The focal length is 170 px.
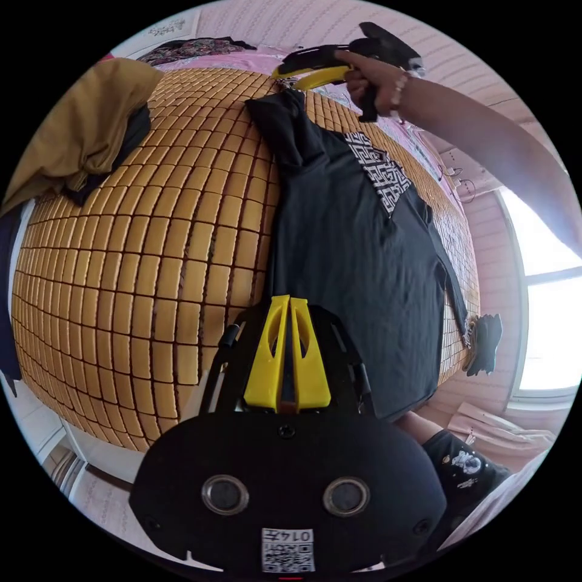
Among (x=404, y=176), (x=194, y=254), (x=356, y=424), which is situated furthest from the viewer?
(x=404, y=176)

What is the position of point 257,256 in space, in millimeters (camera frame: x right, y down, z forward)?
(-41, -48, 195)

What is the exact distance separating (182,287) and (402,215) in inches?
18.03

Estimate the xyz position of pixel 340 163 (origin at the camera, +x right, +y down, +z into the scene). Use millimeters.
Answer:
(94, -262, 268)

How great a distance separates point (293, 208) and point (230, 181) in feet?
0.301

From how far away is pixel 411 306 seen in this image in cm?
31.3

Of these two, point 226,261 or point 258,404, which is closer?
point 258,404

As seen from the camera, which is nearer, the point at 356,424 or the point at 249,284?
the point at 356,424

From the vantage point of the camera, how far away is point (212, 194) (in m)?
0.175

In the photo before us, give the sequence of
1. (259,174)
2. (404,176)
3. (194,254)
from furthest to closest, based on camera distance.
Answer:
(404,176) > (259,174) > (194,254)

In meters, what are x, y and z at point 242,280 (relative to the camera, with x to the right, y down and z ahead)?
(-0.056, -0.018, 0.186)

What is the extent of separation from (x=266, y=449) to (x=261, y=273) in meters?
0.175

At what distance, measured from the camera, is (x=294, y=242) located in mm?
210

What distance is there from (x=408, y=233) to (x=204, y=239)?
0.417 meters

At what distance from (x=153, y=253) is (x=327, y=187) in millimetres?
268

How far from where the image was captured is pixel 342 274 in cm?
24.1

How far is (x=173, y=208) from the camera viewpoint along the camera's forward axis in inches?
6.06

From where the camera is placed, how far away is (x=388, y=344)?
271 millimetres

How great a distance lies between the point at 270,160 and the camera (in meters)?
0.214

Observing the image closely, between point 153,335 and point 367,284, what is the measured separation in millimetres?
298

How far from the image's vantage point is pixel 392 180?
34.6 cm

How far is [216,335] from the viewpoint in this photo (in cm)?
16.9
